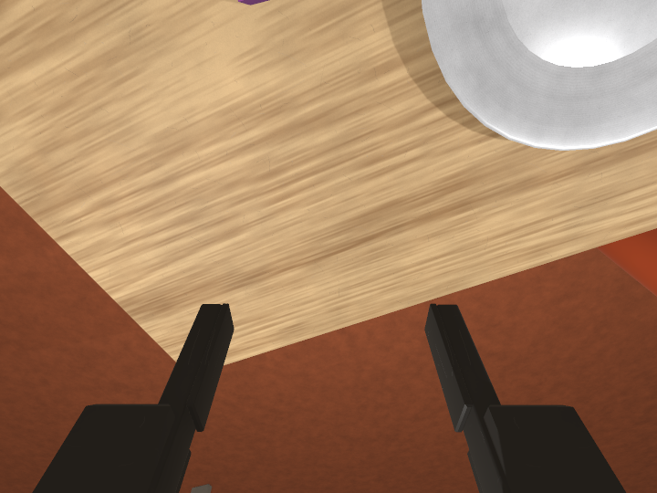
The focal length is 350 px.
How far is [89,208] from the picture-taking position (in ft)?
0.995

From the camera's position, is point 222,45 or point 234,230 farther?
point 234,230

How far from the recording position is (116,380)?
5.982 ft

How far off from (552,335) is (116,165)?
1.960m

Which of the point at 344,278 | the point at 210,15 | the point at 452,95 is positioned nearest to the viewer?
the point at 210,15

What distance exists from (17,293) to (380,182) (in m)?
1.862

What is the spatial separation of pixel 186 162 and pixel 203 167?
0.014 metres

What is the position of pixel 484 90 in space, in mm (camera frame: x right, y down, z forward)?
(108, -108, 241)

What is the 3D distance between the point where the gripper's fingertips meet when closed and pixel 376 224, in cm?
22.7

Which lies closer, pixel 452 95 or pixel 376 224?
pixel 452 95

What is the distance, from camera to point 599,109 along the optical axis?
252 millimetres

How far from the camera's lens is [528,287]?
1.530 metres

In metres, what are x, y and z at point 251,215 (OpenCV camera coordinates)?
(-0.069, -0.028, 0.309)

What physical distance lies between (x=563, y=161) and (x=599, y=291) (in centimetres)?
164.4

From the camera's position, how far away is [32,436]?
2091 mm

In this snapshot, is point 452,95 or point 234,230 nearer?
point 452,95

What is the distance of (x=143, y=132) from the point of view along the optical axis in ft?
0.885

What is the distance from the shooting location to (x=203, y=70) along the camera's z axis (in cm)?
24.7

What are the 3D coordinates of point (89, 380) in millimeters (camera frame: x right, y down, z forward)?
(-1250, 700, 1820)

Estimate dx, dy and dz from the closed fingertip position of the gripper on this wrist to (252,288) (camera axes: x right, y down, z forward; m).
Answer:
(-0.078, 0.024, 0.257)

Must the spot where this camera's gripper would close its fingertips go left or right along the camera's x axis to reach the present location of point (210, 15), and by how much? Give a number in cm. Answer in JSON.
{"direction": "left", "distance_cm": 7.9}

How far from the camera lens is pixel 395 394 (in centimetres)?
192.6

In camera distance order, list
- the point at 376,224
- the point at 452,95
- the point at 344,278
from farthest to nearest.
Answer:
the point at 344,278 > the point at 376,224 > the point at 452,95

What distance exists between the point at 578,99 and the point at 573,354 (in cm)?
197.0

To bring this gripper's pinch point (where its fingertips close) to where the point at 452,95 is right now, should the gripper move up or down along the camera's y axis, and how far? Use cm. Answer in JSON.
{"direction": "up", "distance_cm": 13.2}

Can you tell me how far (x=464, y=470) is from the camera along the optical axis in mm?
2388

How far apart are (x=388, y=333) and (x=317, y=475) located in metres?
1.409
